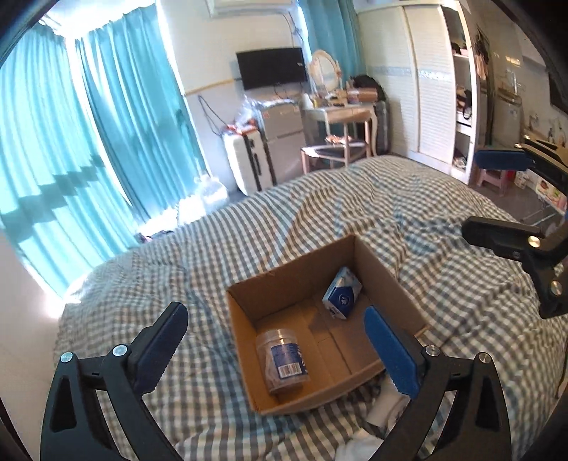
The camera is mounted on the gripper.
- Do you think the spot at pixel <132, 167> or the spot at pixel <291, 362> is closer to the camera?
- the spot at pixel <291, 362>
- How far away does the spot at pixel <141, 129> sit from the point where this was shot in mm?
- 1618mm
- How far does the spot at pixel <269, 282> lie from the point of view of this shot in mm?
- 327mm
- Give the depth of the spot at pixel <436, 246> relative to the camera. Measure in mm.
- 341mm
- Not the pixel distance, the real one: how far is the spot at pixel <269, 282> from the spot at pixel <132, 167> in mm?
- 2182mm
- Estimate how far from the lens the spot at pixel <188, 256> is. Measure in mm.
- 516mm
